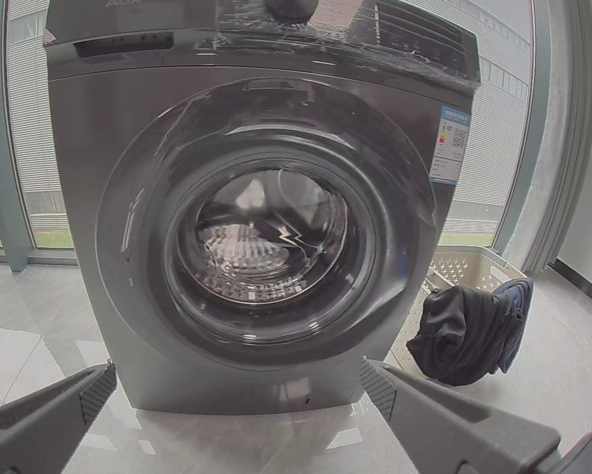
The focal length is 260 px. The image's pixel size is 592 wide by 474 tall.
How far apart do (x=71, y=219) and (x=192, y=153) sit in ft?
0.665

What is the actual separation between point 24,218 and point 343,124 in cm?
141.0

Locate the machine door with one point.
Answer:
(267, 236)

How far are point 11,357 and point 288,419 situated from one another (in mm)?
861

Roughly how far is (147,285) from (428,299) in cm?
62.2

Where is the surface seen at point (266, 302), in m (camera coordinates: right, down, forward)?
(-0.054, 0.124, 0.489)

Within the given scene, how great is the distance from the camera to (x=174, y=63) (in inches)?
8.94

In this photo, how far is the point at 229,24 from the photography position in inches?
8.64

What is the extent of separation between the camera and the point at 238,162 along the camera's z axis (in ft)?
0.965

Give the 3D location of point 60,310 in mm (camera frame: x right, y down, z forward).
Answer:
(-847, 284, 688)

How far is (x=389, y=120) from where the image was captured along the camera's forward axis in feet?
0.924

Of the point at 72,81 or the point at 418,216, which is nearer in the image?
the point at 72,81

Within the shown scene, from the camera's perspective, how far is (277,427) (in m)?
0.557

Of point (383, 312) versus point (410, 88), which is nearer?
point (410, 88)

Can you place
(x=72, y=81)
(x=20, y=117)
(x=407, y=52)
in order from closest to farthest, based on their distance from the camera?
(x=72, y=81) < (x=407, y=52) < (x=20, y=117)

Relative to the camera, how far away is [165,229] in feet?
1.004

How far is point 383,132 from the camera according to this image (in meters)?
0.291

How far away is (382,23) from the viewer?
0.852ft
